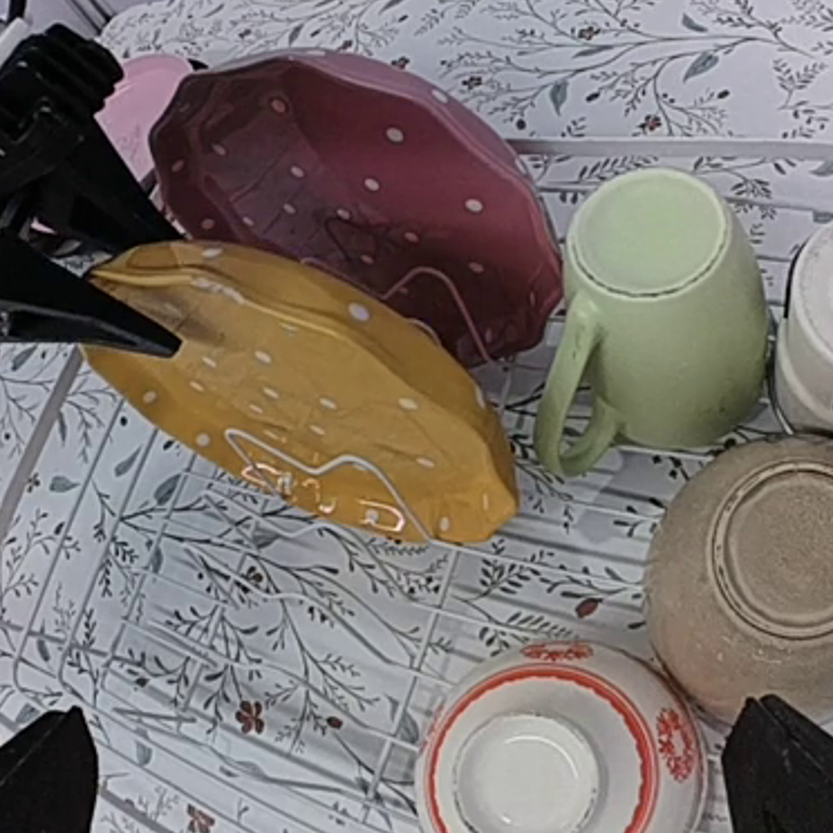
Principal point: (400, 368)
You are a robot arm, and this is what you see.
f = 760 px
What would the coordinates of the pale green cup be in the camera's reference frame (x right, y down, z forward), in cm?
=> (8.0, -2.0, 23.3)
